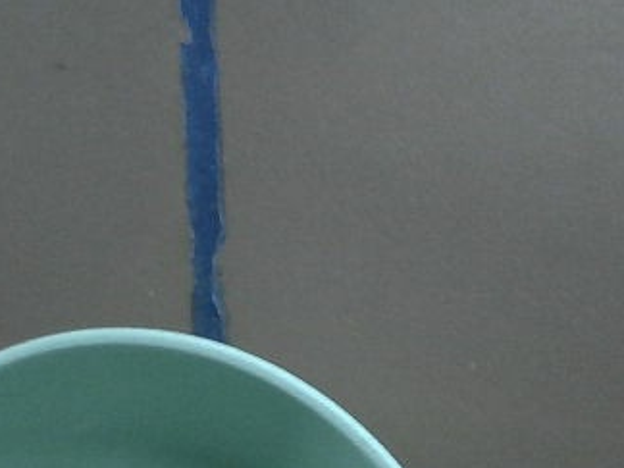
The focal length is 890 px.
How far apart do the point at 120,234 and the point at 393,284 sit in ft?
0.234

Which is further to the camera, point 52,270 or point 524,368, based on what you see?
point 52,270

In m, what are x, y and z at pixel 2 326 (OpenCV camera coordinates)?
(-0.080, 0.024, 0.232)

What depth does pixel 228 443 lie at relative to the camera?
0.661ft

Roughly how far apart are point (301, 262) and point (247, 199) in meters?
0.021

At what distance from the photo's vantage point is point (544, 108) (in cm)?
21.1

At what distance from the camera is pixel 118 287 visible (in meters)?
0.227

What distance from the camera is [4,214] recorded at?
0.235m

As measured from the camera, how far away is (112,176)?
23.1 cm

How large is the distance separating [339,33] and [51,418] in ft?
0.375

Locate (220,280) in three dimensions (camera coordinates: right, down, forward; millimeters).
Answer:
(-23, 12, 222)

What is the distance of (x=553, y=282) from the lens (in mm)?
207

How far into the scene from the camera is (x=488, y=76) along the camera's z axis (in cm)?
21.5

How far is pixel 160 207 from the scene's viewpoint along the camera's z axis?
8.95 inches

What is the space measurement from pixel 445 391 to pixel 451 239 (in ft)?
0.118

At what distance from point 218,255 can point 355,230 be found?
1.38 inches

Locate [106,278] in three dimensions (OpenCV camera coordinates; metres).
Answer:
(-0.052, 0.011, 0.228)

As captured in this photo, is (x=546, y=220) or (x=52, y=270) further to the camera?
(x=52, y=270)

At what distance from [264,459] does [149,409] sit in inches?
1.12

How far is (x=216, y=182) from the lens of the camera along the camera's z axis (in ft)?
0.739

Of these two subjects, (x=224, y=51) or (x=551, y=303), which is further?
(x=224, y=51)
